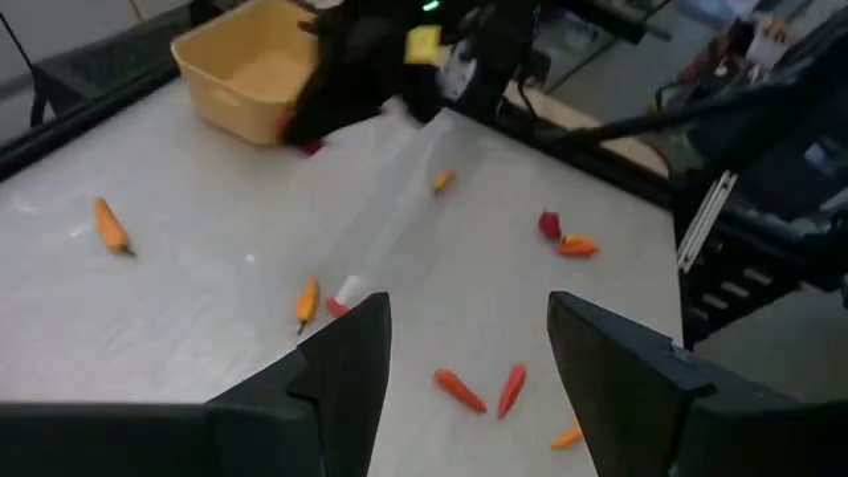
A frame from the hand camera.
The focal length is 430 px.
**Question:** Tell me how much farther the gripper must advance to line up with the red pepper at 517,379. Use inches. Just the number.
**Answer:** 9.9

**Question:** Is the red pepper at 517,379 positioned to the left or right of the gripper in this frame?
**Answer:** right

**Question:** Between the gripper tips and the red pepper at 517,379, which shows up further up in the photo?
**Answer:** the gripper tips

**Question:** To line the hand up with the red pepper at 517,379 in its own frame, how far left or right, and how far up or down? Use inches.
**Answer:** right 3.0, then down 8.3

